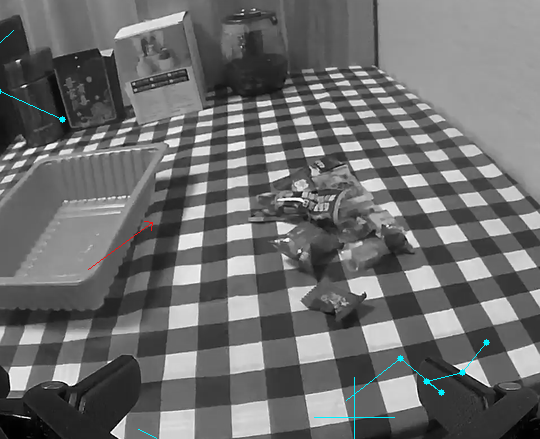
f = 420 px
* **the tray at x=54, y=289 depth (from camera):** 354mm
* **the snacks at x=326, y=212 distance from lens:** 428mm
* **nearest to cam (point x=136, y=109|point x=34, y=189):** point x=34, y=189
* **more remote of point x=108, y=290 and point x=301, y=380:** point x=108, y=290
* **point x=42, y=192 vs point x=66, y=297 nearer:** point x=66, y=297
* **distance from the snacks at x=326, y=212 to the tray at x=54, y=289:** 276mm
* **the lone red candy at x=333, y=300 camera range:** 342mm
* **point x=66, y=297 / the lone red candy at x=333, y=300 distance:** 248mm
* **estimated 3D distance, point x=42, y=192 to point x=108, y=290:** 245mm
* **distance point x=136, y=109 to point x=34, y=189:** 308mm
